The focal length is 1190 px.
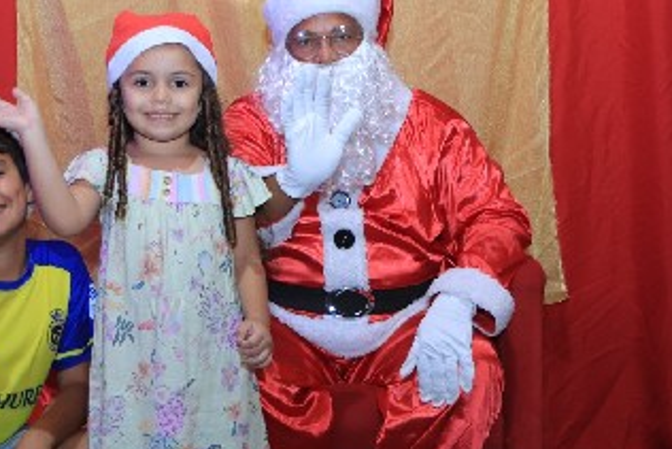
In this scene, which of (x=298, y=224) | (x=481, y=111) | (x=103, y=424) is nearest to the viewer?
(x=103, y=424)

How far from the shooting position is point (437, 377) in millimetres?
2301

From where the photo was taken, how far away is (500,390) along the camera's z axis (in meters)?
2.38

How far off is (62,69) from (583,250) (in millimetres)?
1401

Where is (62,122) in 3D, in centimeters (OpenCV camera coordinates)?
(-66, -25, 290)

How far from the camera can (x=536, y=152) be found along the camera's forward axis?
9.88 feet

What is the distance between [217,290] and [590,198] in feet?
4.36

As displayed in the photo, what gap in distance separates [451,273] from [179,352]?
2.08 feet

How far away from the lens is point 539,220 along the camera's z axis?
9.91 ft

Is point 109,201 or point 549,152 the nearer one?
point 109,201

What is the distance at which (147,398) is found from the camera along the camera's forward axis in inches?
82.0

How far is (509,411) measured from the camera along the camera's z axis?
7.98ft

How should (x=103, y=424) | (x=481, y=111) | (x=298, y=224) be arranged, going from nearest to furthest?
(x=103, y=424) → (x=298, y=224) → (x=481, y=111)

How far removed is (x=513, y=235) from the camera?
252cm

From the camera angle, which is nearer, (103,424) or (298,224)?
(103,424)

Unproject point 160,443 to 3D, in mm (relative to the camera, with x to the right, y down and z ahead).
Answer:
(-309, 386, 2080)

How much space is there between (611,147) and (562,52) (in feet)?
0.91

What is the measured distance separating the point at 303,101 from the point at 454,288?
1.63 feet

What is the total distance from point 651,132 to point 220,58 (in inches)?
43.8

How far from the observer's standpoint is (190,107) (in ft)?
7.12

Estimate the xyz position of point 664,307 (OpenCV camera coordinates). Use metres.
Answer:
(0.86, 0.22, 3.13)

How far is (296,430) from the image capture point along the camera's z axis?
236cm

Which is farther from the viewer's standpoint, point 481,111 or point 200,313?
point 481,111
